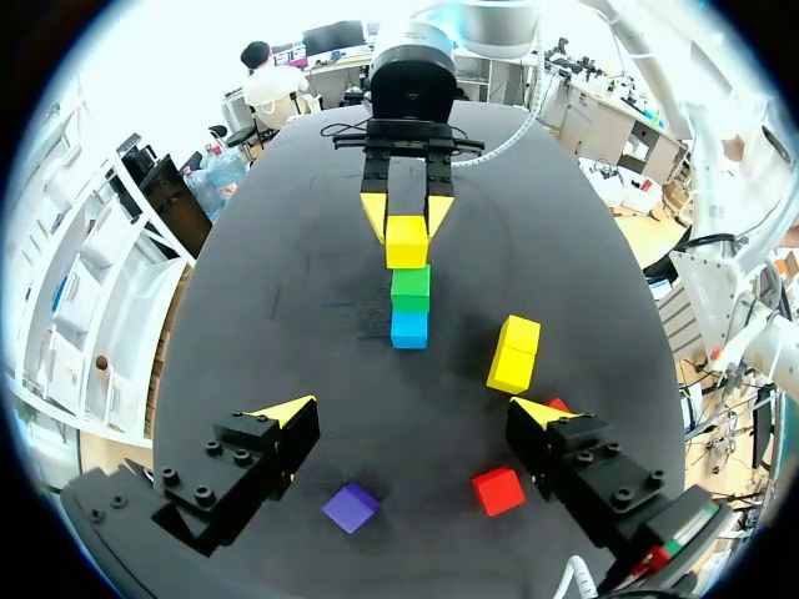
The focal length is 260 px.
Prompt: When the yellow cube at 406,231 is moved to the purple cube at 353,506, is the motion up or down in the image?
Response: down

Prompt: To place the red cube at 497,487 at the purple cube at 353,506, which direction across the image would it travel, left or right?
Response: left

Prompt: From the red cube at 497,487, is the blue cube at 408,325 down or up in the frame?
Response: up

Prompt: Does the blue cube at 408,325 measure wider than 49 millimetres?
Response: no

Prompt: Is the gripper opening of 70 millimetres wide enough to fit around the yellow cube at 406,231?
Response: yes

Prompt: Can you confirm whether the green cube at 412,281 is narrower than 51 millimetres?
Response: yes

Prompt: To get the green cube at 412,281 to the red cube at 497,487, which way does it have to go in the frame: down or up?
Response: down

